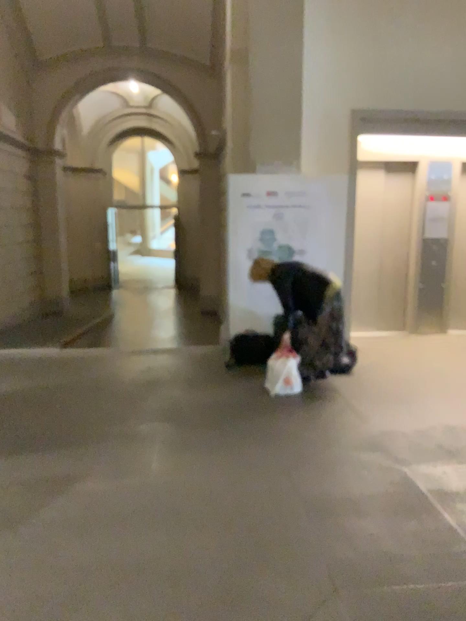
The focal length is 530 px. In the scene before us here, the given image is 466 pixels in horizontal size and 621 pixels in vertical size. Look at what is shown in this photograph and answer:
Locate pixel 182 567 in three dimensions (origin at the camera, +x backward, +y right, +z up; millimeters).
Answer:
(-2283, -226, -1126)

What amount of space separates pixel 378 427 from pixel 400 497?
0.98 m

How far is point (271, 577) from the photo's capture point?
7.29ft

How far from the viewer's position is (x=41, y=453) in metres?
3.37

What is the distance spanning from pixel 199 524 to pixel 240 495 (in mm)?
344

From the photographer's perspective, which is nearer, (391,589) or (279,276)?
(391,589)

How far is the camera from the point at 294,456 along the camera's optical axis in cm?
335

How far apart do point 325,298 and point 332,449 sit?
1574 mm

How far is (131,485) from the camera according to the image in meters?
2.97

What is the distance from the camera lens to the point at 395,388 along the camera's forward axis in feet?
15.3

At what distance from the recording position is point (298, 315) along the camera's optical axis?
473cm

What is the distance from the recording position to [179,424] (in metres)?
3.87

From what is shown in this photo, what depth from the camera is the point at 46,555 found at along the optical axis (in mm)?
2367

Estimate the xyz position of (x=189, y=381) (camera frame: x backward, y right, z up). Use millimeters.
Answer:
(-4875, -414, -670)

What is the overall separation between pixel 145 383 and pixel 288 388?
1303 mm

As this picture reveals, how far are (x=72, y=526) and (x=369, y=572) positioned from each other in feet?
4.63

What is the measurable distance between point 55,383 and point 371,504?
10.1 ft

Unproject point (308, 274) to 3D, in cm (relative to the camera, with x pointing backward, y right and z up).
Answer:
(-468, 66, 31)

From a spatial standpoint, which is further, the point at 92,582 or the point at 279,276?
the point at 279,276

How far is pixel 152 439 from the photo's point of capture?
3.60m
